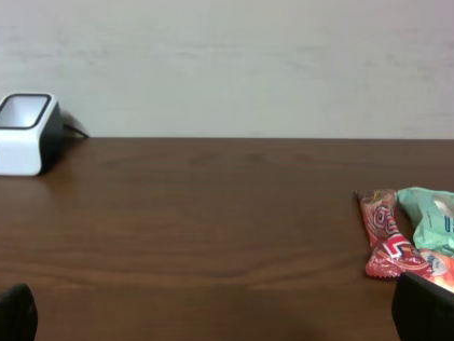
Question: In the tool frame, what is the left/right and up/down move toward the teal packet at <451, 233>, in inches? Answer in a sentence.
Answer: It's 9.9 inches right and 4.9 inches down.

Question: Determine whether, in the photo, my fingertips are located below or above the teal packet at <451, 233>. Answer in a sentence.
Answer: In the photo, the fingertips are below the teal packet at <451, 233>.

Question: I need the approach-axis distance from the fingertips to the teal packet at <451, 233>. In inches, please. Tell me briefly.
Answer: Roughly 9.2 inches.

